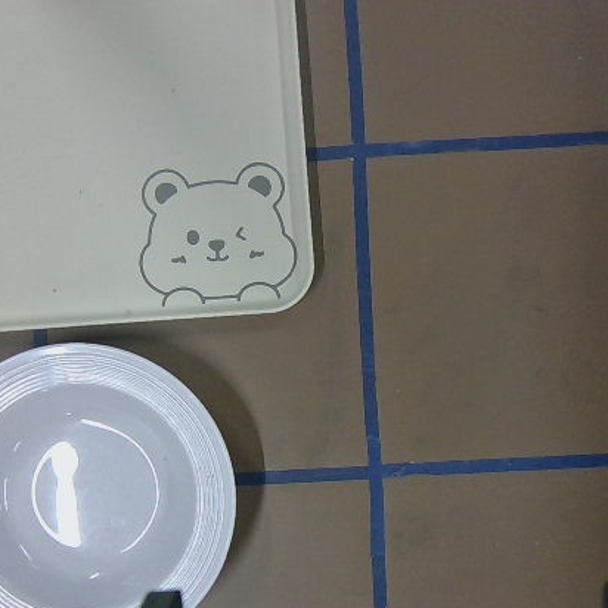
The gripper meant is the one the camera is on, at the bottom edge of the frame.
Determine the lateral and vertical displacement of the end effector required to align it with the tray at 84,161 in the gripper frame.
20.0 cm left, 16.8 cm up

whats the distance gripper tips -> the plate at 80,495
40.5 cm

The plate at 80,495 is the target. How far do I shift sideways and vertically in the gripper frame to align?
20.4 cm left, 7.8 cm down

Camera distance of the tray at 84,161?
50.2 cm

